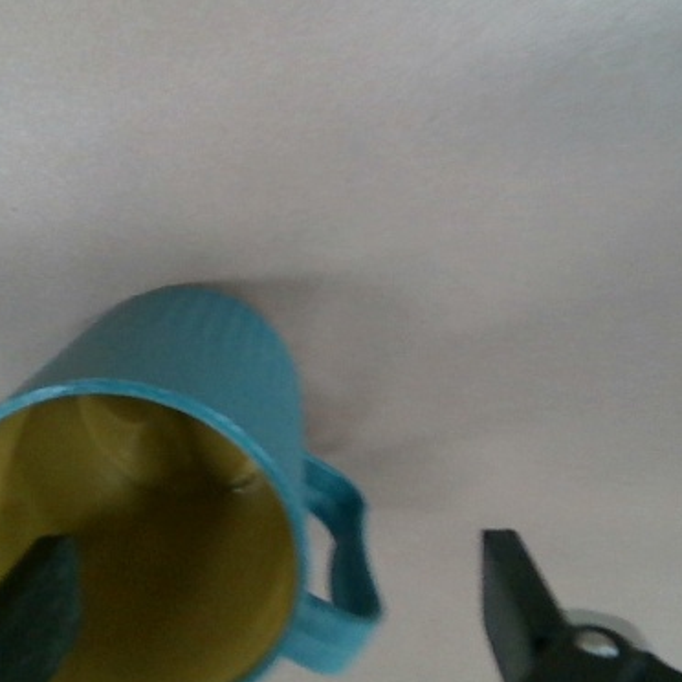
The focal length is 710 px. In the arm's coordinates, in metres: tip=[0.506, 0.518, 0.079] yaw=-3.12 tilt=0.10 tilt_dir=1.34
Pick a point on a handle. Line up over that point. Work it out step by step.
Handle: at (332, 629)
Spot straight below the gripper: (280, 547)
Offset right in the image ≈ 0.012 m
Offset up in the image ≈ -0.015 m
Image right, in the arm's axes = (cos(yaw), sin(yaw)) = (cos(-3.12), sin(-3.12)) = (-1.000, -0.022)
Image up, in the arm's axes = (-sin(yaw), cos(yaw)) = (0.022, -1.000)
Move = offset right × image right + offset up × image up = 0.012 × (-1.000, -0.022) + (-0.015) × (0.022, -1.000) = (-0.012, 0.015) m
New position = tip + move = (0.506, 0.518) + (-0.012, 0.015) = (0.494, 0.533) m
Distance to move = √((-0.012)² + 0.015²) = 0.019 m
Already lined up (within 0.02 m)? 0.019 < 0.02, so yes
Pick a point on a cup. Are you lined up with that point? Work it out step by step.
Cup: at (153, 450)
Spot straight below the gripper: (280, 547)
Offset right in the image ≈ -0.045 m
Offset up in the image ≈ -0.004 m
Image right, in the arm's axes = (cos(yaw), sin(yaw)) = (cos(-3.12), sin(-3.12)) = (-1.000, -0.022)
Image up, in the arm's axes = (-sin(yaw), cos(yaw)) = (0.022, -1.000)
Move = offset right × image right + offset up × image up = -0.045 × (-1.000, -0.022) + (-0.004) × (0.022, -1.000) = (0.045, 0.005) m
New position = tip + move = (0.506, 0.518) + (0.045, 0.005) = (0.551, 0.523) m
Distance to move = √(0.045² + 0.005²) = 0.045 m
Lined up (within 0.02 m)? 0.045 ≥ 0.02, so no
